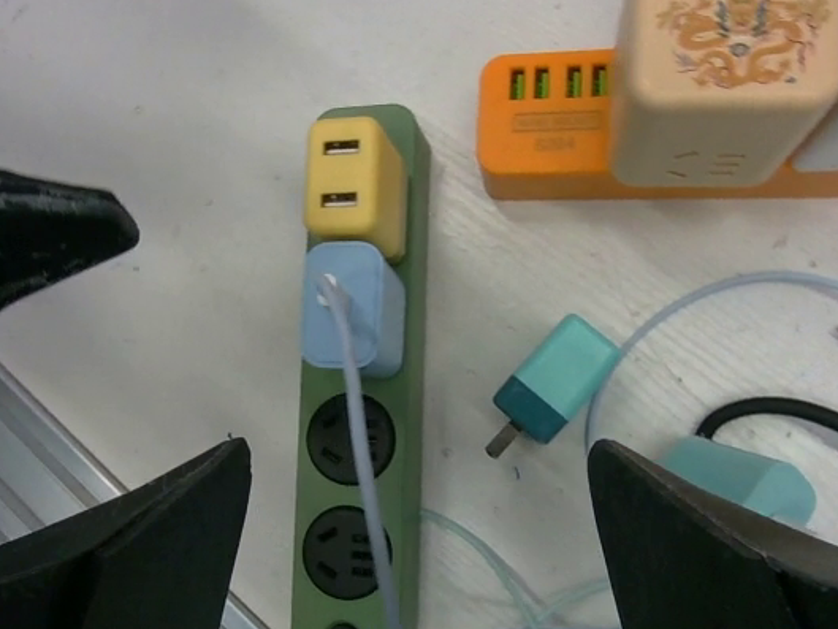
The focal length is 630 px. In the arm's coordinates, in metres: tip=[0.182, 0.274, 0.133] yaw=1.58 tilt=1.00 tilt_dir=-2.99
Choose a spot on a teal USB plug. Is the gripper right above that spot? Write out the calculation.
Teal USB plug: pixel (567, 366)
Spot straight below the gripper: (481, 451)
Gap right in the image ≈ 0.036 m
Gap up in the image ≈ 0.031 m
Image right, in the arm's axes = (cos(yaw), sin(yaw)) = (cos(1.58), sin(1.58)) = (-0.009, 1.000)
Image up, in the arm's axes = (-sin(yaw), cos(yaw)) = (-1.000, -0.009)
Move = gap right × image right + gap up × image up = 0.036 × (-0.009, 1.000) + 0.031 × (-1.000, -0.009) = (-0.031, 0.036) m
Target = tip + move = (0.182, 0.274) + (-0.031, 0.036) = (0.151, 0.310) m
Length of the move = √((-0.031)² + 0.036²) = 0.048 m
Lined up (within 0.02 m)? 0.048 ≥ 0.02, so no
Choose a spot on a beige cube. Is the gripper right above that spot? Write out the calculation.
Beige cube: pixel (726, 76)
Spot straight below the gripper: (481, 451)
Gap right in the image ≈ 0.080 m
Gap up in the image ≈ 0.102 m
Image right, in the arm's axes = (cos(yaw), sin(yaw)) = (cos(1.58), sin(1.58)) = (-0.009, 1.000)
Image up, in the arm's axes = (-sin(yaw), cos(yaw)) = (-1.000, -0.009)
Move = gap right × image right + gap up × image up = 0.080 × (-0.009, 1.000) + 0.102 × (-1.000, -0.009) = (-0.103, 0.079) m
Target = tip + move = (0.182, 0.274) + (-0.103, 0.079) = (0.079, 0.353) m
Length of the move = √((-0.103)² + 0.079²) = 0.130 m
Lined up (within 0.02 m)? 0.130 ≥ 0.02, so no
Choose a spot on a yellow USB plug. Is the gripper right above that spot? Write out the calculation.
Yellow USB plug: pixel (357, 195)
Spot straight below the gripper: (481, 451)
Gap right in the image ≈ -0.030 m
Gap up in the image ≈ 0.084 m
Image right, in the arm's axes = (cos(yaw), sin(yaw)) = (cos(1.58), sin(1.58)) = (-0.009, 1.000)
Image up, in the arm's axes = (-sin(yaw), cos(yaw)) = (-1.000, -0.009)
Move = gap right × image right + gap up × image up = -0.030 × (-0.009, 1.000) + 0.084 × (-1.000, -0.009) = (-0.084, -0.031) m
Target = tip + move = (0.182, 0.274) + (-0.084, -0.031) = (0.098, 0.243) m
Length of the move = √((-0.084)² + (-0.031)²) = 0.090 m
Lined up (within 0.02 m)? 0.090 ≥ 0.02, so no
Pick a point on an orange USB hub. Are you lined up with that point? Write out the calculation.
Orange USB hub: pixel (544, 140)
Spot straight below the gripper: (481, 451)
Gap right in the image ≈ 0.030 m
Gap up in the image ≈ 0.120 m
Image right, in the arm's axes = (cos(yaw), sin(yaw)) = (cos(1.58), sin(1.58)) = (-0.009, 1.000)
Image up, in the arm's axes = (-sin(yaw), cos(yaw)) = (-1.000, -0.009)
Move = gap right × image right + gap up × image up = 0.030 × (-0.009, 1.000) + 0.120 × (-1.000, -0.009) = (-0.120, 0.029) m
Target = tip + move = (0.182, 0.274) + (-0.120, 0.029) = (0.062, 0.303) m
Length of the move = √((-0.120)² + 0.029²) = 0.123 m
Lined up (within 0.02 m)? 0.123 ≥ 0.02, so no
